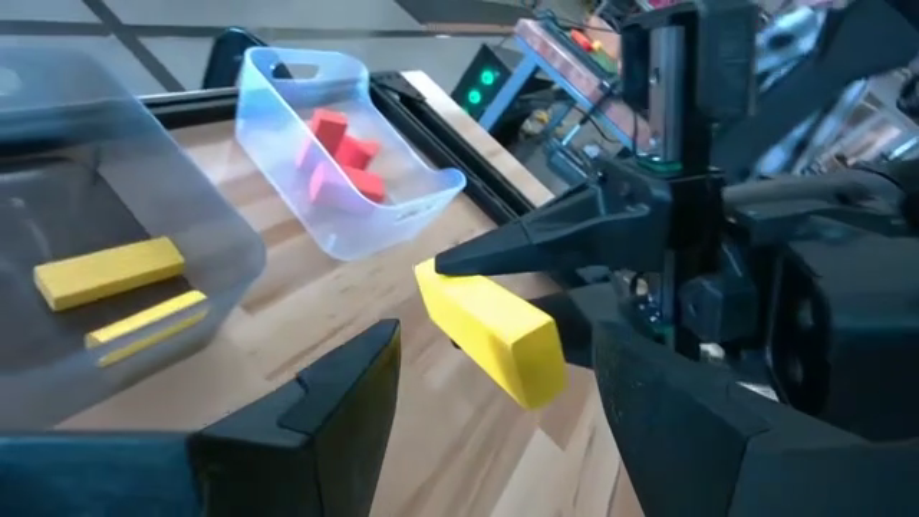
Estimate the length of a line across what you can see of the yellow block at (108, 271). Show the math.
Actual size ≈ 2.8 cm
Endpoints: (104, 250), (114, 293)
Size in pixels = √((114 − 104)² + (293 − 250)²) = 44 px
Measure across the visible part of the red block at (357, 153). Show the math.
Actual size ≈ 3.5 cm
Endpoints: (338, 149), (373, 157)
Size in pixels = √((373 − 338)² + (157 − 149)²) = 36 px
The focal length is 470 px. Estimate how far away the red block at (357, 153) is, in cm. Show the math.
Distance from the camera = focal length × actual size ÷ size in pixels = 470 × 3.5 ÷ 36 = 45.7 cm
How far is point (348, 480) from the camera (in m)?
0.069
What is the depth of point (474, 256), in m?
0.172
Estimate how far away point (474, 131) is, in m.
0.712
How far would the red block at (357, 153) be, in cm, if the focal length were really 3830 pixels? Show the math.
Distance from the camera = focal length × actual size ÷ size in pixels = 3830 × 3.5 ÷ 36 = 372.4 cm
